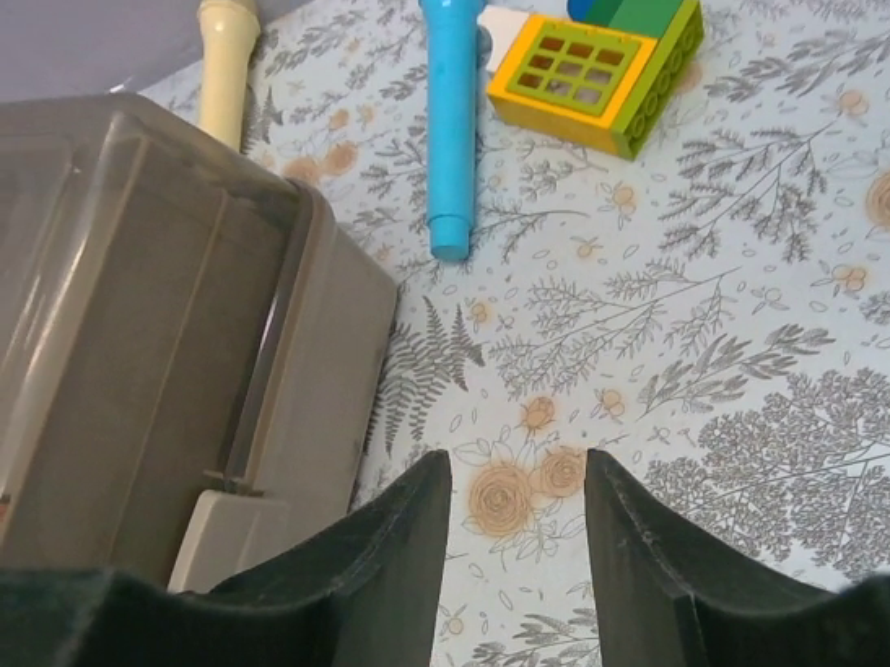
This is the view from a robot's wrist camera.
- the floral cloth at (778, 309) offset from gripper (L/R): 0.142 metres to the right
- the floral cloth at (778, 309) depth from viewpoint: 0.349 metres
